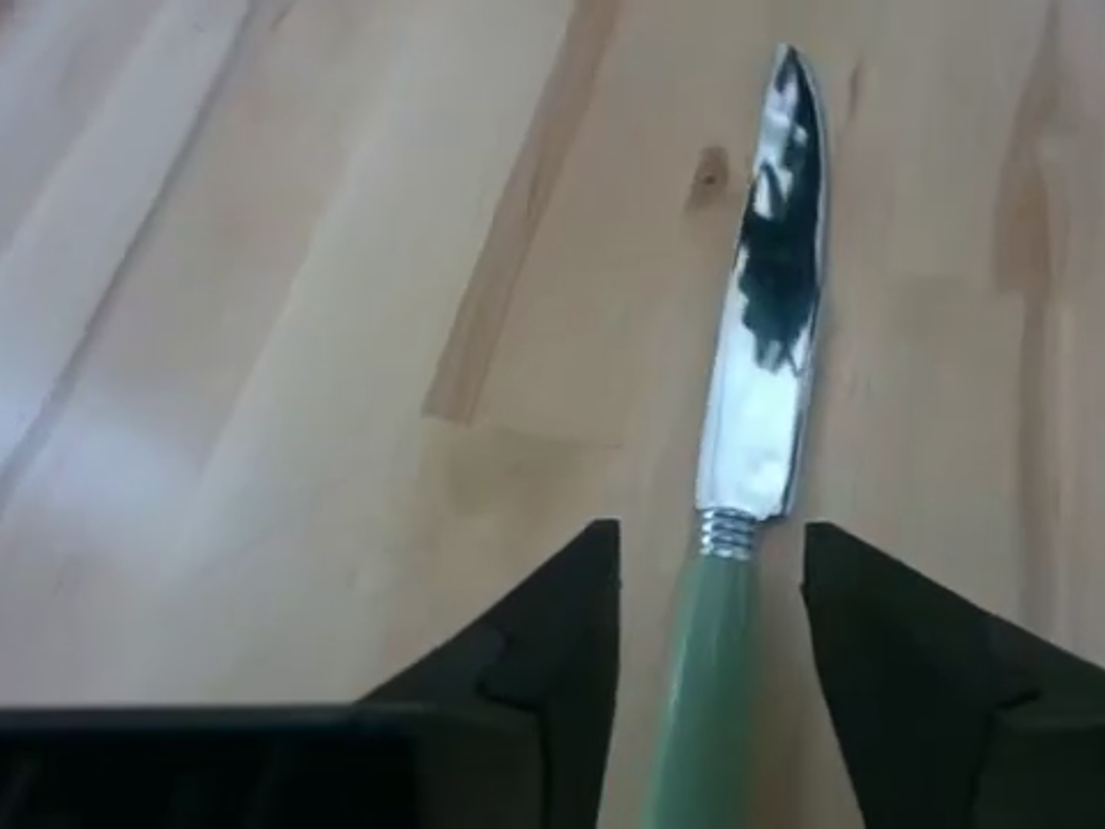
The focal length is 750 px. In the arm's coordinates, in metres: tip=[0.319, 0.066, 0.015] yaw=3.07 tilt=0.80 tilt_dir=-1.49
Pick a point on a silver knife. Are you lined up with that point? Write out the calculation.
Silver knife: pixel (744, 461)
Where the gripper would land, going straight down: (725, 585)
Offset right in the picture ≈ 0.004 m
Offset up in the picture ≈ 0.022 m
Picture right, in the arm's axes = (cos(yaw), sin(yaw)) = (cos(3.07), sin(3.07)) = (-0.997, 0.072)
Picture up, in the arm's axes = (-sin(yaw), cos(yaw)) = (-0.072, -0.997)
Move = offset right × picture right + offset up × picture up = 0.004 × (-0.997, 0.072) + 0.022 × (-0.072, -0.997) = (-0.006, -0.022) m
Target = tip + move = (0.319, 0.066) + (-0.006, -0.022) = (0.313, 0.044) m
Length of the move = √((-0.006)² + (-0.022)²) = 0.023 m
Lined up (within 0.02 m)? 0.023 ≥ 0.02, so no
